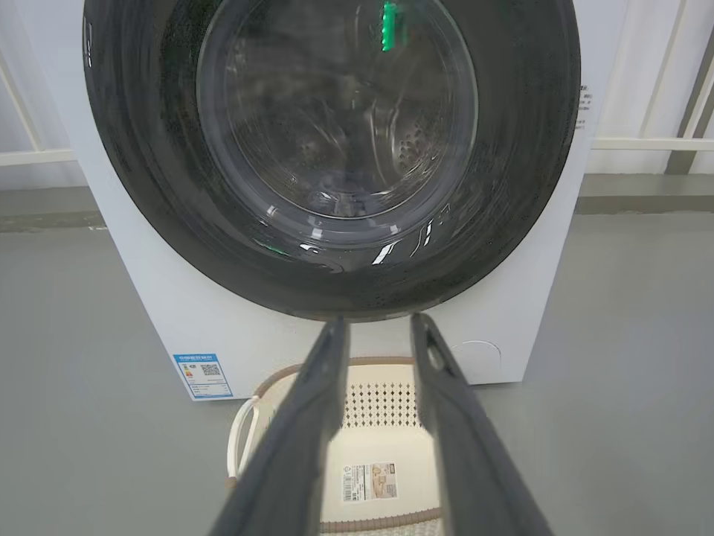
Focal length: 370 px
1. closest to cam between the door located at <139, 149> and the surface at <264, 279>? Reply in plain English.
Out of the door located at <139, 149> and the surface at <264, 279>, closest to the camera is the door located at <139, 149>.
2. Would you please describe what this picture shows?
A gripper's two dark fingers reach over a cream basket on a grey floor, in front of a white front-loading appliance with a dark-rimmed window.
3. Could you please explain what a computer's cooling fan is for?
It moves air to carry heat away from the computer's parts so they don't overheat.
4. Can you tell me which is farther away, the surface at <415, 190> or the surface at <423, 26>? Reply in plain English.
Measured from the camera, the farther of the surface at <415, 190> and the surface at <423, 26> is the surface at <415, 190>.
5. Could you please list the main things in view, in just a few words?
Washing machine, basket, gripper fingers, railing, floor
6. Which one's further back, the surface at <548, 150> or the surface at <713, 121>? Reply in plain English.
Checking the surface at <548, 150> against the surface at <713, 121>, the farther from the camera turns out to be the surface at <713, 121>.
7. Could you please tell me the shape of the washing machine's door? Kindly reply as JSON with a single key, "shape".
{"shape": "round"}
